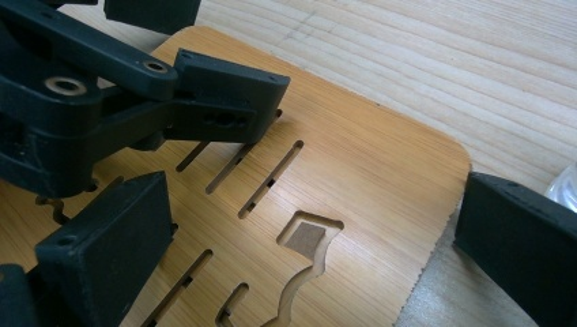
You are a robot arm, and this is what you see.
need distance pixel (323, 282) to the board near (368, 157)
Around 3.9 centimeters.
I want to know how far the board near (368, 157) is from the camera.
Around 9.0 centimeters.
How far away from the viewer does pixel (323, 282) sit?
Around 7.5 centimeters.
